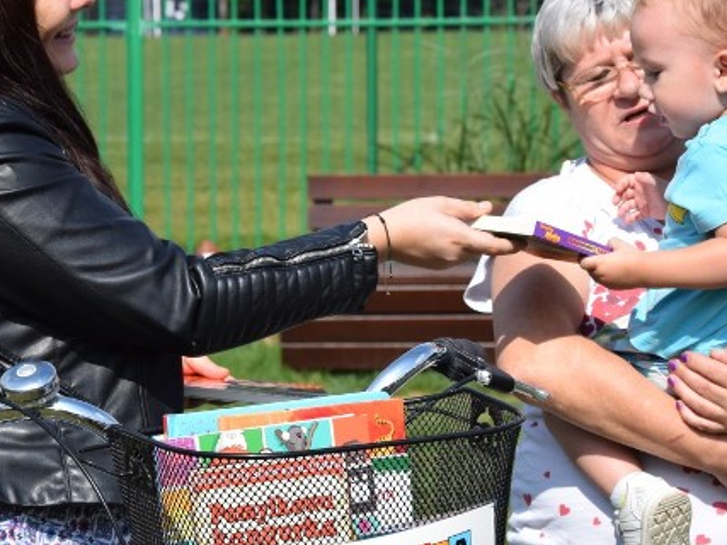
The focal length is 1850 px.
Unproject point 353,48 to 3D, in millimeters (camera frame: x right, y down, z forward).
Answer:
(-93, -1991, 16528)

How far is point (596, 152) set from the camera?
2915 mm

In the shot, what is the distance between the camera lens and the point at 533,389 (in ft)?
8.14

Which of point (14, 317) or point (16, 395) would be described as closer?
point (16, 395)

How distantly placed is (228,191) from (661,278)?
16.8 meters

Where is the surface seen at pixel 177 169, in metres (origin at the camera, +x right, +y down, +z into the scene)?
(-2.25, -1.25, 22.42)

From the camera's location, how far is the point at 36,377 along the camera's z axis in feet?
6.84

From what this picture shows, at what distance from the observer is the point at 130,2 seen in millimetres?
11443

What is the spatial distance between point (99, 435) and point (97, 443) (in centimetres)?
11

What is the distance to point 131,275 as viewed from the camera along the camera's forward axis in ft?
7.82

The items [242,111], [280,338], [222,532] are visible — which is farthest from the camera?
[242,111]

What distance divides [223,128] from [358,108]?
8.27ft

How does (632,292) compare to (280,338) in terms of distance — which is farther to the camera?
(280,338)

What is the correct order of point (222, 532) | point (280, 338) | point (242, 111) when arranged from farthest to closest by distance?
point (242, 111) > point (280, 338) > point (222, 532)

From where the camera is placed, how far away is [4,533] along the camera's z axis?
2.47m

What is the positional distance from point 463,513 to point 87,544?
24.4 inches

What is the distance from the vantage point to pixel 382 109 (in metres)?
24.0

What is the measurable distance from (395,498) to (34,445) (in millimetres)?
595

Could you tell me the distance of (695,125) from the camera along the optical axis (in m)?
2.75

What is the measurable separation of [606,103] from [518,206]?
0.21 metres

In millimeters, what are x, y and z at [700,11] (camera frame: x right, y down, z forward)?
(486, -377, 2699)

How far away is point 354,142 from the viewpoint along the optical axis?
80.5 feet
